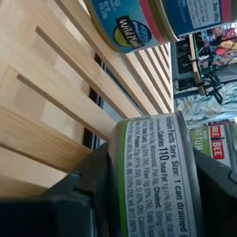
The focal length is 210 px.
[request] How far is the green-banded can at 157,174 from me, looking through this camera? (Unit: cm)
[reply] I'd estimate 7.5 centimeters.
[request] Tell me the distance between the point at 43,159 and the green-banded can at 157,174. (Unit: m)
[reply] Straight line: 0.047 meters.
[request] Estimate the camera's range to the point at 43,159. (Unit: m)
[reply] About 0.089 meters.
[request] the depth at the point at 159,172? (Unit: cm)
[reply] It's roughly 7.5 centimeters from the lens.
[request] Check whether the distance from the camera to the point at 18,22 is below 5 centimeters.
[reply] no
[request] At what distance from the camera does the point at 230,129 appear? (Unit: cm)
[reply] The camera is 17.0 centimeters from the point at 230,129.
